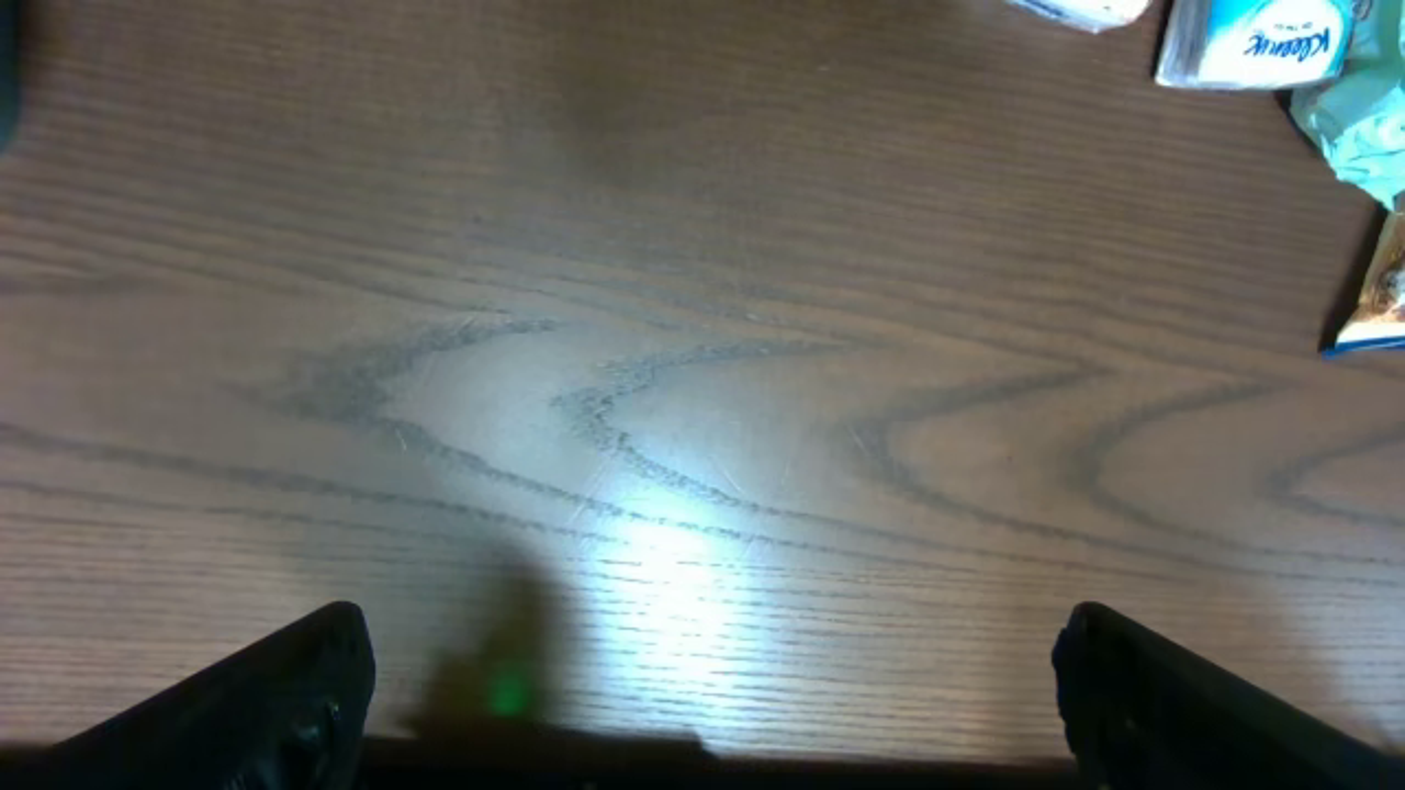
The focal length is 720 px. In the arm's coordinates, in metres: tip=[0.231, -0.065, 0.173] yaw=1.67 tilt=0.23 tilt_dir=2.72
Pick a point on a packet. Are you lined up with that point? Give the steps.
Packet: at (1245, 44)
Going straight down, the gripper lands at: (649, 360)
Offset right in the image: about 0.194 m
Offset up in the image: about 0.111 m
Image right, in the arm's axes = (cos(yaw), sin(yaw)) = (cos(1.67), sin(1.67)) = (-0.099, 0.995)
Image up, in the arm's axes = (-sin(yaw), cos(yaw)) = (-0.995, -0.099)
Move = offset right * image right + offset up * image up = 0.194 * (-0.099, 0.995) + 0.111 * (-0.995, -0.099) = (-0.130, 0.182) m
Target = tip + move = (0.231, -0.065) + (-0.130, 0.182) = (0.101, 0.117) m
Distance to move = sqrt((-0.130)^2 + 0.182^2) = 0.224 m
Lined up (within 0.02 m)? 0.224 >= 0.02, so no
